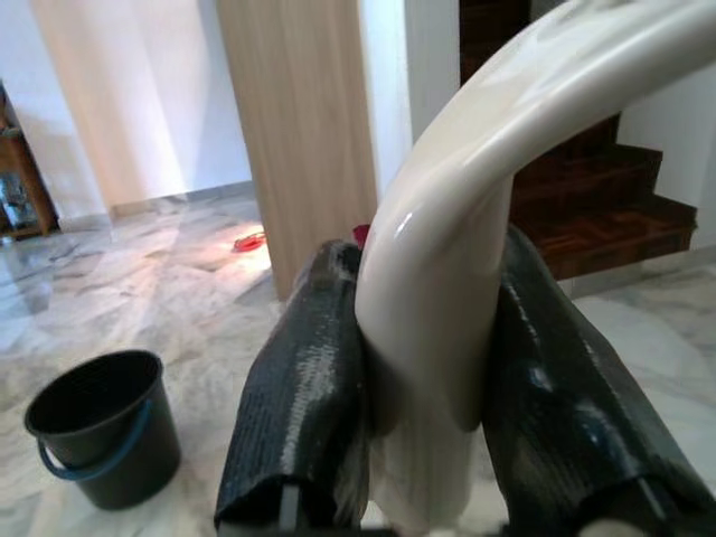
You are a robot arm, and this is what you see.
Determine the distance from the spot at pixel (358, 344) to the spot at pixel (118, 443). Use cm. ~100 centimetres.
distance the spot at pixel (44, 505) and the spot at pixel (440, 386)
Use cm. ~129 centimetres.
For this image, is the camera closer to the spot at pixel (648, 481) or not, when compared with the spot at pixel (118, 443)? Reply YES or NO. YES.
